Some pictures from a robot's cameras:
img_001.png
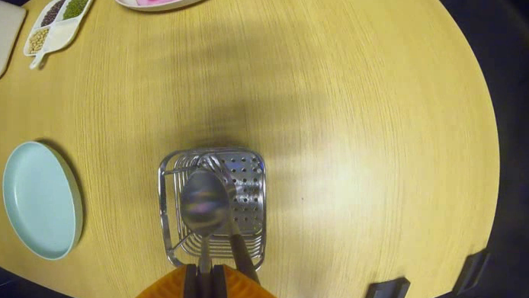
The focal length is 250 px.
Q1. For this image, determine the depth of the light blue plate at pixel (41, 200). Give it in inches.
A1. 10.5 inches

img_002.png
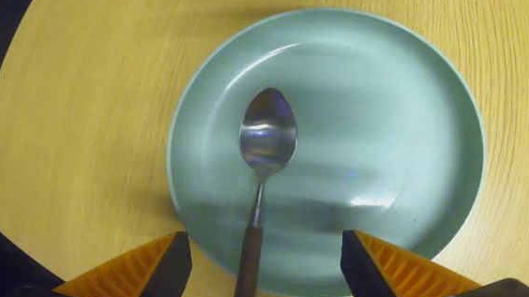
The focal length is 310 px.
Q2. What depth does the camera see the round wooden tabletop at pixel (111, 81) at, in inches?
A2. 10.0 inches

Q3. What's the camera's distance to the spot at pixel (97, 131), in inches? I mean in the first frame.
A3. 10.9 inches

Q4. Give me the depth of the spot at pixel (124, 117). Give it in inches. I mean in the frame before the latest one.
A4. 10.9 inches

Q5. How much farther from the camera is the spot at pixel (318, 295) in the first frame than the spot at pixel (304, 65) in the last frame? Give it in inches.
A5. 1.6 inches

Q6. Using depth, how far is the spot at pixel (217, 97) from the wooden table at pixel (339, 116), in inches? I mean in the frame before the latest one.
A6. 5.3 inches

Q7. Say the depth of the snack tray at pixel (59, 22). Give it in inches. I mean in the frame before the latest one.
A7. 11.0 inches

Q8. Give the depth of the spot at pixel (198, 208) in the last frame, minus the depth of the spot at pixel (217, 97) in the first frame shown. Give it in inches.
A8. -2.5 inches

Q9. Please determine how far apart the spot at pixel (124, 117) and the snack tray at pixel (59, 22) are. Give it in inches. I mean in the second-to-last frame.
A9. 11.5 inches

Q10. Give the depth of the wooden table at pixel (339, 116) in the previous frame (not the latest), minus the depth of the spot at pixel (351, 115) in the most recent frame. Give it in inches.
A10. 2.3 inches

